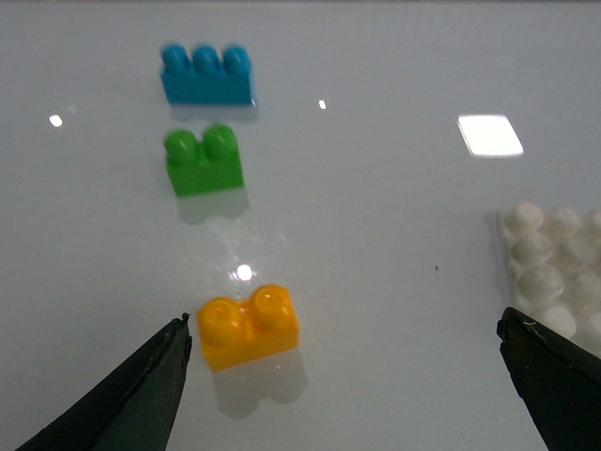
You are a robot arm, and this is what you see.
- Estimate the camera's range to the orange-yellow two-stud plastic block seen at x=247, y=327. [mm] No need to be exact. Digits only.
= 236
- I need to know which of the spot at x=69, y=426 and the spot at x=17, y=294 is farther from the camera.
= spot at x=17, y=294
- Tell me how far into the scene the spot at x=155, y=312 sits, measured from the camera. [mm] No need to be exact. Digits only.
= 289
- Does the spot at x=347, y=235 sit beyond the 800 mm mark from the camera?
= no
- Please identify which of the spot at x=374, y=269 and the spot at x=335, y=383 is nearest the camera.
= spot at x=335, y=383
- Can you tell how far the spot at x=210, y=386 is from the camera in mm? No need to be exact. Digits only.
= 259
